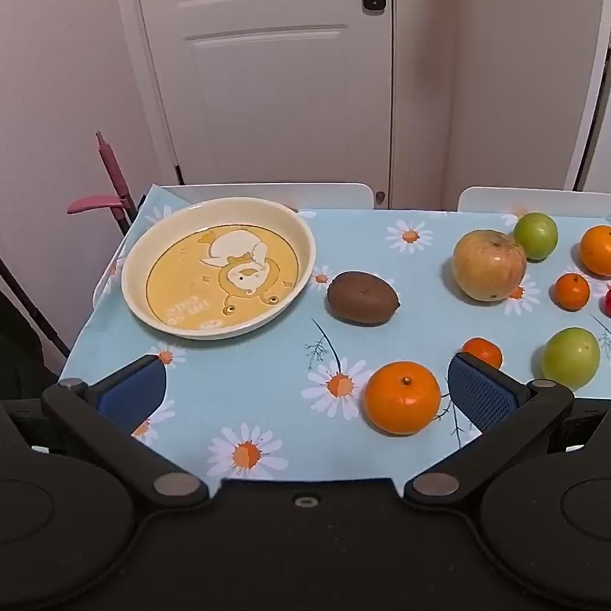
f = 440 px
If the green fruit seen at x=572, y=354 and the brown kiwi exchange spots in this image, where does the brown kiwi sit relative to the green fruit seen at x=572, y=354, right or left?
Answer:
right
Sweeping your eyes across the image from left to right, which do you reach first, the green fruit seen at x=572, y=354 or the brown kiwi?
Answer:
the brown kiwi
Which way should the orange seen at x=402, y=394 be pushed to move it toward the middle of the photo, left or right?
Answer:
left
